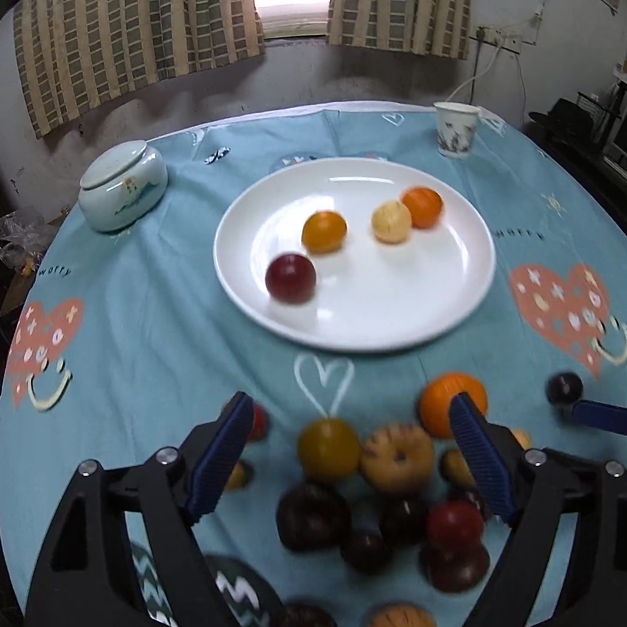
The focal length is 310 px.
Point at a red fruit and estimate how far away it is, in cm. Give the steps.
Location: (291, 278)
Opposite edges: (290, 253), (290, 305)
Apparent size = 305 − 253 = 52 px
True size ≈ 3.9 cm
Distance from the camera = focal length × true size / apparent size = 310 × 3.9 / 52 = 23.2 cm
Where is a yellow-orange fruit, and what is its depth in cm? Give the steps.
Location: (324, 231)
Opposite edges: (302, 232), (347, 232)
Apparent size = 347 − 302 = 45 px
True size ≈ 3.9 cm
Distance from the camera = focal length × true size / apparent size = 310 × 3.9 / 45 = 26.9 cm
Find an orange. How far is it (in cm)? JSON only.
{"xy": [421, 207], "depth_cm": 27.3}
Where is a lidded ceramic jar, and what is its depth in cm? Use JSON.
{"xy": [121, 186], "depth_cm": 26.0}
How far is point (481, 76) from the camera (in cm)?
80.6
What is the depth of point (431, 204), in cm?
27.3
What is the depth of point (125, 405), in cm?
18.2
